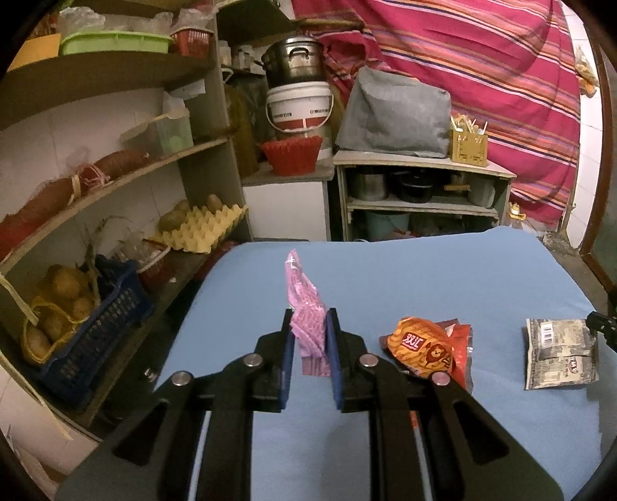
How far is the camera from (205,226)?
2.395 ft

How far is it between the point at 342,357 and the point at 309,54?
1104mm

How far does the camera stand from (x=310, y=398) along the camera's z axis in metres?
0.213

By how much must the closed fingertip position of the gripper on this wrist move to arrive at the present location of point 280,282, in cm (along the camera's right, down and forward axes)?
(-4.5, 1.1, 24.1)

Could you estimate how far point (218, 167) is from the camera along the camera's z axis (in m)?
0.780

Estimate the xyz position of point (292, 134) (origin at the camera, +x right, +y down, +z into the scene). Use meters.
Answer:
(-0.070, -0.516, 0.938)

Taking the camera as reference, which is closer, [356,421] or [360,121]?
[356,421]

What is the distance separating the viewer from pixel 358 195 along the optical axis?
0.986m

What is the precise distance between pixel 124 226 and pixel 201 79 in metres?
0.556

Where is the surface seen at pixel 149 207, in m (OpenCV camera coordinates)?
(-0.558, -0.159, 0.680)

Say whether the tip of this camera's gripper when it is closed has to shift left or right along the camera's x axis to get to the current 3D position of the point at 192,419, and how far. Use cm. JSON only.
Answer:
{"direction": "left", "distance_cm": 3.4}

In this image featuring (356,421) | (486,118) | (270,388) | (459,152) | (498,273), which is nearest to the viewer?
(270,388)

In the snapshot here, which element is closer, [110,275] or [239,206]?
[110,275]

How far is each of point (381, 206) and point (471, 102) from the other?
2.673 ft

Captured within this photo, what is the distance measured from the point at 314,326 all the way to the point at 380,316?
0.669 feet

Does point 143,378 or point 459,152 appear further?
point 459,152

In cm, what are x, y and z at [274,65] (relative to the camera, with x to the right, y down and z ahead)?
(-14.9, -81.3, 78.4)

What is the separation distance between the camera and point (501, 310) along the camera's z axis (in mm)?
250

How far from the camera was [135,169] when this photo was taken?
414 millimetres

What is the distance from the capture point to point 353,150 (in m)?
0.984

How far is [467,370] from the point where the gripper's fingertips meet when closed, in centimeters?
15.4

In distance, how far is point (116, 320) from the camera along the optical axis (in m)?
0.349

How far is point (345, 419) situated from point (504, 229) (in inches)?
21.06

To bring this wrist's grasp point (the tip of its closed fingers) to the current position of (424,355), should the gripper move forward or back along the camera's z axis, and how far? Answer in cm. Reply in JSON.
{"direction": "forward", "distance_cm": 4.6}

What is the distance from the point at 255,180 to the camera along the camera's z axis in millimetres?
854

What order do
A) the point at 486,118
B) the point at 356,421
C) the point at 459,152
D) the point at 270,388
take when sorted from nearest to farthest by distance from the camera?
1. the point at 270,388
2. the point at 356,421
3. the point at 459,152
4. the point at 486,118

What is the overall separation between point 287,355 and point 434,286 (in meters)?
0.302
